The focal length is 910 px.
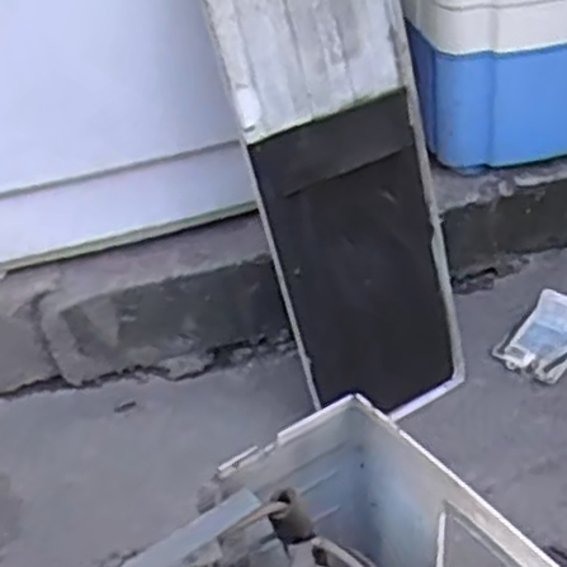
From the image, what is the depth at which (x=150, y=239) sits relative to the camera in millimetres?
1312

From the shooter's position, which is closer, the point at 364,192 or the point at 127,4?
the point at 127,4

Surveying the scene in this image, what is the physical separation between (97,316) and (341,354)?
36.6 cm

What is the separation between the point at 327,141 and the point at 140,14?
0.898 ft

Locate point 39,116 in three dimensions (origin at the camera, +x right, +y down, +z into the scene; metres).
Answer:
(-0.306, -0.212, 1.153)

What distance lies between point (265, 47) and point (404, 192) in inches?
11.20

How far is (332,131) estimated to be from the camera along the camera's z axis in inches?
44.84

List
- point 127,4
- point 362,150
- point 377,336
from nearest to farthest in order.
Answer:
point 127,4 → point 362,150 → point 377,336

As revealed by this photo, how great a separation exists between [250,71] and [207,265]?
340 millimetres

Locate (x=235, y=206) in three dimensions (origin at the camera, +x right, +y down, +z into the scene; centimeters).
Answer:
(-6.7, -10.9, 127.0)

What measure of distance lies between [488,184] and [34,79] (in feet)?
2.21

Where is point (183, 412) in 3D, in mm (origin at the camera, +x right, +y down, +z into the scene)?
(-150, 194, 1388)

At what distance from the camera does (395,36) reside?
1.14 meters

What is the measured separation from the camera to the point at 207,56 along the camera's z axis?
3.567 feet

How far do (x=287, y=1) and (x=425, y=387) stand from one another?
0.60 meters

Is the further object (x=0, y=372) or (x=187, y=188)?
(x=0, y=372)

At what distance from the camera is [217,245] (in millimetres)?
1315

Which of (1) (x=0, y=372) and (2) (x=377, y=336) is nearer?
(2) (x=377, y=336)

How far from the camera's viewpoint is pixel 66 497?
1.30 meters

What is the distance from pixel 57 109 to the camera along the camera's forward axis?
114.9 cm

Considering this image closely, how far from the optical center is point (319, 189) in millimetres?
1156

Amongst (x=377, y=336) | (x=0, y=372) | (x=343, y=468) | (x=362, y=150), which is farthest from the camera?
(x=0, y=372)

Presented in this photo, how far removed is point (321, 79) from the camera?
44.26 inches
